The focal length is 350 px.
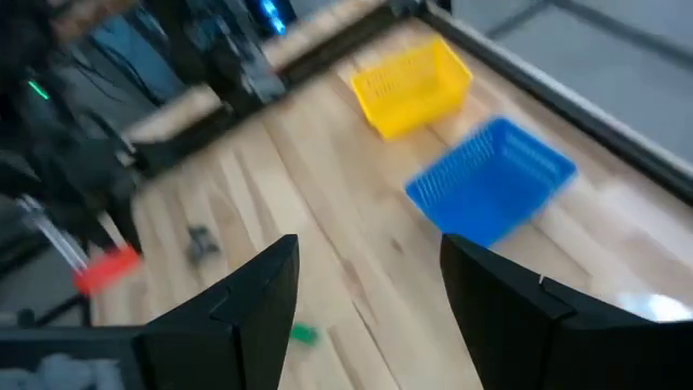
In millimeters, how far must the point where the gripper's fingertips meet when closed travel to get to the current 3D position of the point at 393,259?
342

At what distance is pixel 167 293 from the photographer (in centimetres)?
51.6

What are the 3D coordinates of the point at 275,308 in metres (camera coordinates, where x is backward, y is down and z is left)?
(-0.079, 0.026, 0.016)

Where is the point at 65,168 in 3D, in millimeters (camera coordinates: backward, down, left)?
(-337, -25, 271)

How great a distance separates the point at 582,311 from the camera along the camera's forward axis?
6.1 cm

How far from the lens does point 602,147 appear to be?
432mm

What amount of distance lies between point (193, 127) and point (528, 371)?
70.5 cm

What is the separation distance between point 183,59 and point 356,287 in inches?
16.65

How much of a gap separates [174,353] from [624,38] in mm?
2047

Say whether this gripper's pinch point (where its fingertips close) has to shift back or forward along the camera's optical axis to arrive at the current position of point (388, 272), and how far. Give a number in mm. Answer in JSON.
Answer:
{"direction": "forward", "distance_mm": 326}

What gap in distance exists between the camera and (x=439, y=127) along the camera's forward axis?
523mm

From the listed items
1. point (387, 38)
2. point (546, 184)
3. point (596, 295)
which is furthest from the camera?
point (387, 38)

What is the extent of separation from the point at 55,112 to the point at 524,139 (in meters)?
0.51

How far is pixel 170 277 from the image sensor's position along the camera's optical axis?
52.8 centimetres

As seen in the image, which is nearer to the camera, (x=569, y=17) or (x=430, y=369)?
(x=430, y=369)

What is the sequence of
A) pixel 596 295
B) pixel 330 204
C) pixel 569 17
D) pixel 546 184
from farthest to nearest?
1. pixel 569 17
2. pixel 330 204
3. pixel 546 184
4. pixel 596 295

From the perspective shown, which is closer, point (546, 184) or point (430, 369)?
point (430, 369)

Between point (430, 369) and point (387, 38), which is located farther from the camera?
point (387, 38)

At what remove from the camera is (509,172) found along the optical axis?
44.9 cm

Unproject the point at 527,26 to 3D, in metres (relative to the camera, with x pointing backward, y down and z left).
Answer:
(-1.721, -0.826, -0.900)

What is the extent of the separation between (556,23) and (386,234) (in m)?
1.78

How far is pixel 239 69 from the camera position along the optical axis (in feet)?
1.93

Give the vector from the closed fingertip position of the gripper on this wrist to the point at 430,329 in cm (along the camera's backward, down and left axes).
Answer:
(-28.0, 13.2, -8.4)

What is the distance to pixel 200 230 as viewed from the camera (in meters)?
0.53

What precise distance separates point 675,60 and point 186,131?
1819 mm

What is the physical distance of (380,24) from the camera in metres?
0.67

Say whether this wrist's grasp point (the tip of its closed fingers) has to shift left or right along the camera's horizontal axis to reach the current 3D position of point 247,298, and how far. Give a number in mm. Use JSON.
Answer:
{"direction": "left", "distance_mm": 29}
